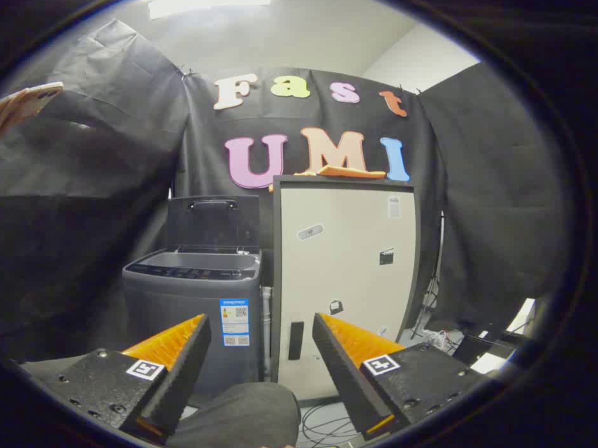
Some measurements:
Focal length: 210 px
How far is the orange cloth at (344, 171) from where the picture was taken? Use a full sentence.

The image puts the orange cloth at (344, 171) at a depth of 0.429 m.

For the log: distance between the grey washing machine at (192, 310) and the spot at (210, 303)? Reply in plain English.

Straight-line distance, the grey washing machine at (192, 310) to the spot at (210, 303): 0.050 m.

Tell me how far it is between the spot at (292, 156) and the spot at (85, 208). Use a full sentence.

The actual distance between the spot at (292, 156) and the spot at (85, 208) is close to 0.876 m.

If I'm looking through this camera, how far away is the grey washing machine at (192, 310)? Use a full sentence.

Measured from the camera, the grey washing machine at (192, 310) is 0.382 m away.

Is the pale cabinet at (344, 276) more than 0.7 m from where the picture was taken?

No.

distance camera the spot at (170, 297)
Use a full sentence.

In camera coordinates, the spot at (170, 297) has a depth of 0.378 m.

From where the camera stands, is the spot at (210, 303) or the spot at (155, 360) closer? Use a full sentence.

Of the spot at (210, 303) and the spot at (155, 360), the lower depth value goes to the spot at (155, 360).

